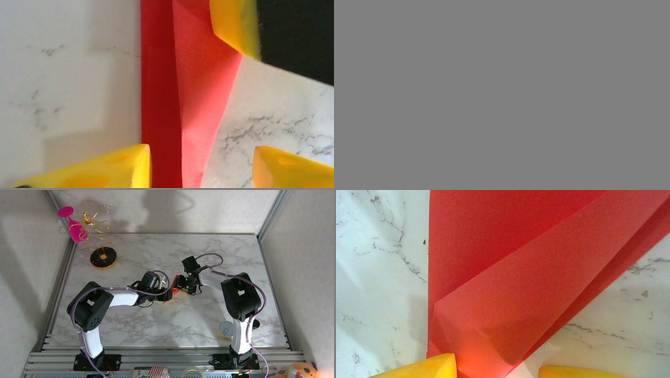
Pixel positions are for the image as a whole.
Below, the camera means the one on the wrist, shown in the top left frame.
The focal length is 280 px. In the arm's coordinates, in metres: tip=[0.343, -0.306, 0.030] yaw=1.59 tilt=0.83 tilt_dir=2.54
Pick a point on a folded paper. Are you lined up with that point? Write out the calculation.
Folded paper: pixel (162, 45)
Going straight down, the gripper lands at: (178, 152)
Gap right in the picture ≈ -0.008 m
Gap up in the picture ≈ 0.042 m
Picture right, in the arm's axes = (cos(yaw), sin(yaw)) = (cos(1.59), sin(1.59)) = (-0.019, 1.000)
Picture up, in the arm's axes = (-sin(yaw), cos(yaw)) = (-1.000, -0.019)
Move = gap right * picture right + gap up * picture up = -0.008 * (-0.019, 1.000) + 0.042 * (-1.000, -0.019) = (-0.042, -0.009) m
Goal = tip + move = (0.343, -0.306) + (-0.042, -0.009) = (0.301, -0.315) m
Length of the move = sqrt((-0.042)^2 + (-0.009)^2) = 0.043 m
Lined up (within 0.02 m)? 0.043 >= 0.02, so no
